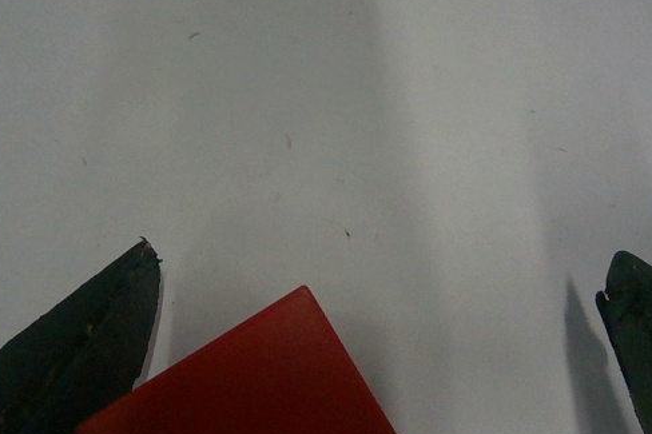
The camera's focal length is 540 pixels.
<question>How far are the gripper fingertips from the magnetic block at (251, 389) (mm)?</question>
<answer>37 millimeters</answer>
